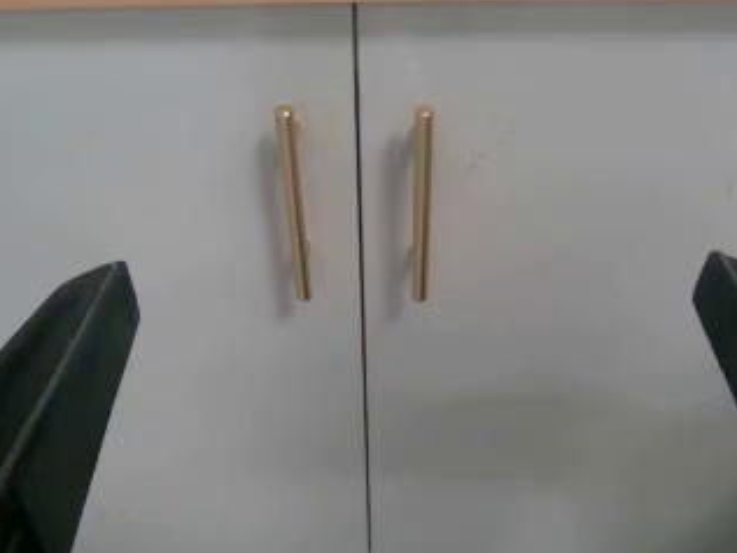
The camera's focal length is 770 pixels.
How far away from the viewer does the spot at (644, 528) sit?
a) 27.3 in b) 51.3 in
a)
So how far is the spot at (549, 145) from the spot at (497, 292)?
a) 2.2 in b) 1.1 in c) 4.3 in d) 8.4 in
c)
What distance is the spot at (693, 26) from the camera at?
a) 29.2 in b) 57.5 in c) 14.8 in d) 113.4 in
c)
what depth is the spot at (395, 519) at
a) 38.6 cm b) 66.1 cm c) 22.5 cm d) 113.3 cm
b)
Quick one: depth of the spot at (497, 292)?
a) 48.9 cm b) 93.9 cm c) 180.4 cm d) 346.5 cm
a)
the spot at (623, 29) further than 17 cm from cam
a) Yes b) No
a)
